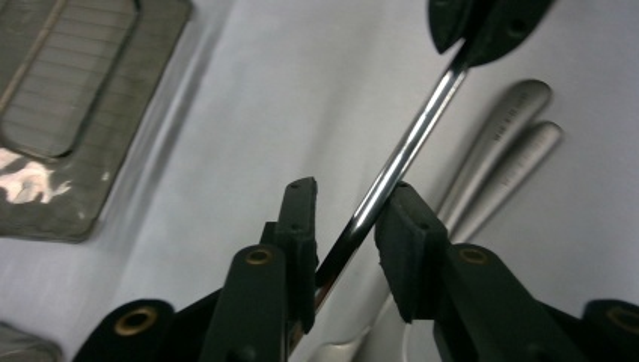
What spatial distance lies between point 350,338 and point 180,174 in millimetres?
112

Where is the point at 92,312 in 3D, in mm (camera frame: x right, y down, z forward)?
(-106, 61, 152)

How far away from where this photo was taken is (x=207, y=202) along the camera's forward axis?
0.159 m

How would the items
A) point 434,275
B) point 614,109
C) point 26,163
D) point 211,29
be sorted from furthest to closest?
point 211,29 > point 614,109 > point 26,163 > point 434,275

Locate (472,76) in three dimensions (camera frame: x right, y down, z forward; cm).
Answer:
(7.5, -5.1, 15.9)

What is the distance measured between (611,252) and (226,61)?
0.654 ft

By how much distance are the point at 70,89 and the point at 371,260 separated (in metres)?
0.145

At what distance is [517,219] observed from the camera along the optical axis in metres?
0.138

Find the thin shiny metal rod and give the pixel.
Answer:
(407, 151)

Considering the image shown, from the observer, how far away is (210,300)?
0.221 feet

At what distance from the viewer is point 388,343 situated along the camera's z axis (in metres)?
0.119

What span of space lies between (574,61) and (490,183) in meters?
0.076

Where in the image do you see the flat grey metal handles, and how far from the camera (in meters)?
(498,142), 0.141 meters

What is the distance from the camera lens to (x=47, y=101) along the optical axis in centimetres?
12.6

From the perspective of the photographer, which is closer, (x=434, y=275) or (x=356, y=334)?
(x=434, y=275)

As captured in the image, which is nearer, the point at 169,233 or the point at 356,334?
the point at 356,334

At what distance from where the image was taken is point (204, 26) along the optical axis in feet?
0.620

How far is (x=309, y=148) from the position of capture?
0.523 ft

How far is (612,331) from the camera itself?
53mm
